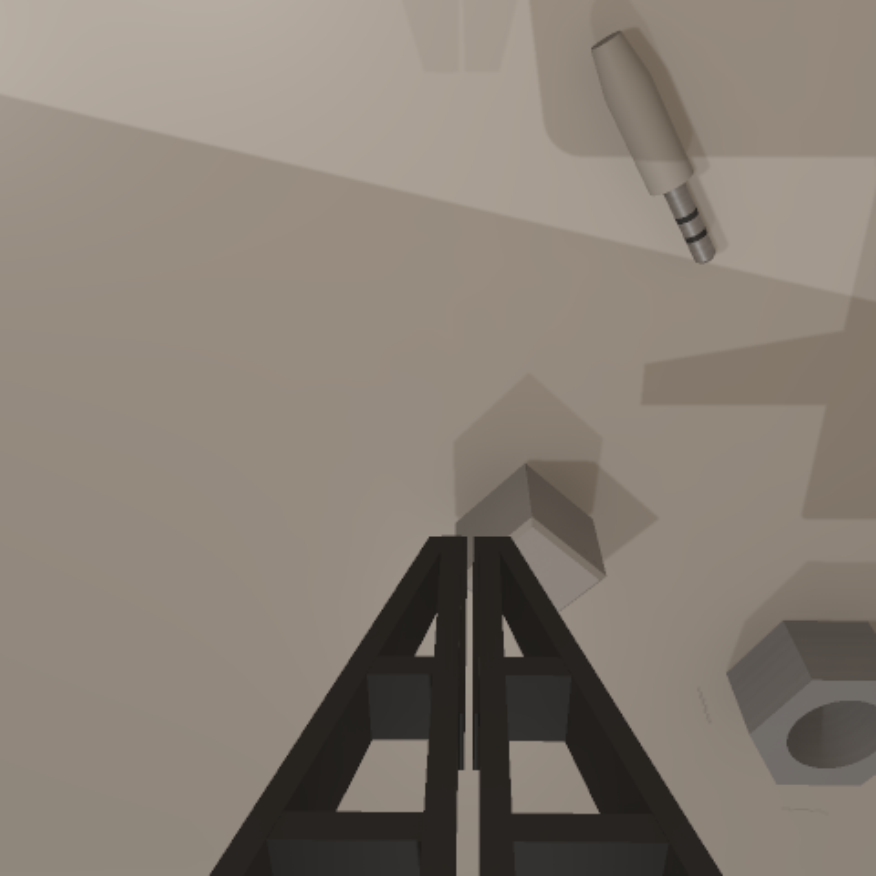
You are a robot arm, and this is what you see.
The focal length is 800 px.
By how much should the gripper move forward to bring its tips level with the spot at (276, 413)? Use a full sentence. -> Along the gripper's pointing direction, the spot at (276, 413) lies ahead of the fingertips by 49 mm.
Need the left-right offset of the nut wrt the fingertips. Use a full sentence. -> The lateral offset of the nut from the gripper fingertips is 67 mm right.
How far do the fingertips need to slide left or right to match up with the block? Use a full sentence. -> I need to move sideways to line up with the block, and the move is 12 mm right.
